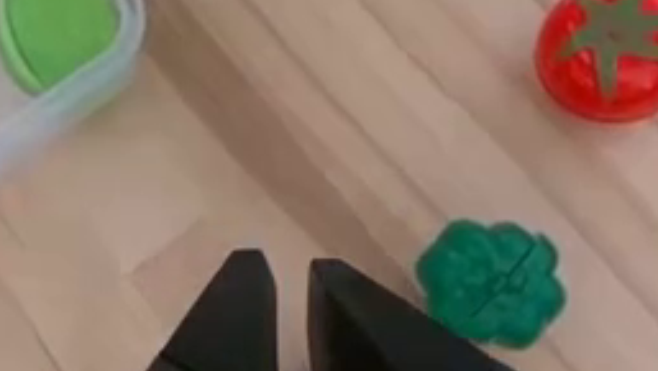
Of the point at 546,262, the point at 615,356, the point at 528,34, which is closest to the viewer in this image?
the point at 546,262

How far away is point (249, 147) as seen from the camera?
358mm

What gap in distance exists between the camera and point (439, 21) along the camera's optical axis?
1.202 ft

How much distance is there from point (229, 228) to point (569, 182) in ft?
0.45

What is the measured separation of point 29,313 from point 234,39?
150mm

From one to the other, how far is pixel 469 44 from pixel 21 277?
21.7 centimetres

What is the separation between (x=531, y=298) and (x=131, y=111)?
0.18m

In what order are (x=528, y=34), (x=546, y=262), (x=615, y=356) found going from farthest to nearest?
(x=528, y=34), (x=615, y=356), (x=546, y=262)

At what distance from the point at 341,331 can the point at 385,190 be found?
266mm

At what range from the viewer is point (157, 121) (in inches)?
14.26

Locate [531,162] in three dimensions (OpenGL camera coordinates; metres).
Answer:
(0.080, 0.010, -0.353)

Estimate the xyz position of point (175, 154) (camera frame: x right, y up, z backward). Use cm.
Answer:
(-6.8, 1.3, -35.9)

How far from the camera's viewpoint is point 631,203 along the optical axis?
13.70 inches

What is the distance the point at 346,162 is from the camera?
355mm

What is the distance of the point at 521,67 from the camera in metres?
0.36

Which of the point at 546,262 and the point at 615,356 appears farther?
the point at 615,356

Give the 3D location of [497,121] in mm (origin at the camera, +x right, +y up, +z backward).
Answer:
(68, 27, -357)

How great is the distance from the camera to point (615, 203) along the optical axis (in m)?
0.35

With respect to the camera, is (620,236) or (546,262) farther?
(620,236)

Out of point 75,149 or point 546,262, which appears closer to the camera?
point 546,262

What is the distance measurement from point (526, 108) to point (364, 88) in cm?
6.6

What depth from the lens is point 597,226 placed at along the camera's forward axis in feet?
1.14

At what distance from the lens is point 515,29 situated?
364mm
